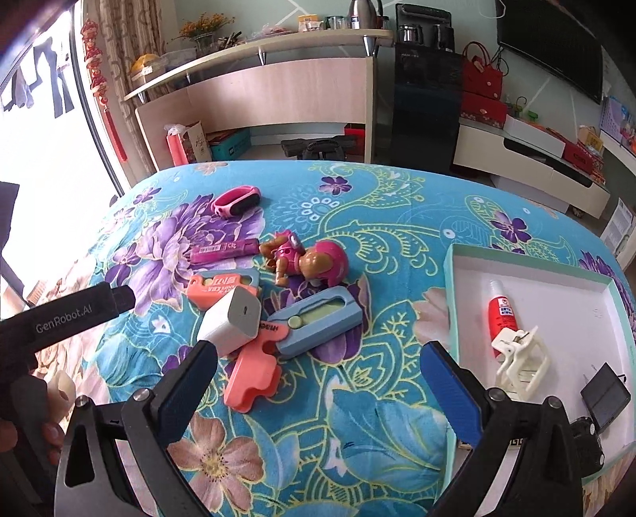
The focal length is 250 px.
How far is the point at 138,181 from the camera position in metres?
1.156

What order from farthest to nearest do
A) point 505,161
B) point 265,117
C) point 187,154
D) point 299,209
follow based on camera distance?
point 265,117 > point 187,154 > point 505,161 > point 299,209

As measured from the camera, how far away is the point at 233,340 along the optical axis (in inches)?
6.26

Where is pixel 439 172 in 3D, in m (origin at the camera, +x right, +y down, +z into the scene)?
(0.636, -0.528, 1.072)

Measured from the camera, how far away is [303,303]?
0.190 metres

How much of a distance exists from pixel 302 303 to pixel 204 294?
8.7 cm

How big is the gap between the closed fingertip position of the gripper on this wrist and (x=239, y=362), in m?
0.068

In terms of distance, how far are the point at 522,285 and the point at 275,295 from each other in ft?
0.840

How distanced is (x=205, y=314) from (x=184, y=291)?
60 mm

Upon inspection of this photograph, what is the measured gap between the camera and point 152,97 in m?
0.953

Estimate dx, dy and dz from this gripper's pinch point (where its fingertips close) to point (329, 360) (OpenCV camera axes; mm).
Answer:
(8, 28, 44)

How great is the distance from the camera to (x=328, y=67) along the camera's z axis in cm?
94.1

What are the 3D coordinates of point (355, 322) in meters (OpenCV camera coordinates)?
(0.030, 0.038, 0.184)

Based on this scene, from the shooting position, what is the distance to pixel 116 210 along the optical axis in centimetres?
36.0

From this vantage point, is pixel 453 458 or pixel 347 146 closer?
pixel 453 458

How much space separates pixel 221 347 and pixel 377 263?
0.158 meters

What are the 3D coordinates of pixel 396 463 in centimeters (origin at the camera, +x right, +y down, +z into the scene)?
(5.1, 12.3, 11.6)

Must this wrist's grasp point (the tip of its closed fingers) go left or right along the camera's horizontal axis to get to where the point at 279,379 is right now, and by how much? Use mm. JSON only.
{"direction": "left", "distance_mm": 28}

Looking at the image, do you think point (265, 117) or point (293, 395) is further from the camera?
point (265, 117)

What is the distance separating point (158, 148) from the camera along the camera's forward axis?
108.7 cm

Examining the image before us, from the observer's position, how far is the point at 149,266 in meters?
0.251

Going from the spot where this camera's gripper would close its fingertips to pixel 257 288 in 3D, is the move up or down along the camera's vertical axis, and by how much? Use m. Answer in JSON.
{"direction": "up", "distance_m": 0.024}

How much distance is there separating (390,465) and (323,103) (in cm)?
147.1

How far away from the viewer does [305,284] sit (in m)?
0.222

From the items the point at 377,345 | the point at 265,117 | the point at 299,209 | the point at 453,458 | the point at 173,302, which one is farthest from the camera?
the point at 265,117

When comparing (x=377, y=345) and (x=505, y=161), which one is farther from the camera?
(x=505, y=161)

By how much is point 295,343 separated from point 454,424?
12.2 centimetres
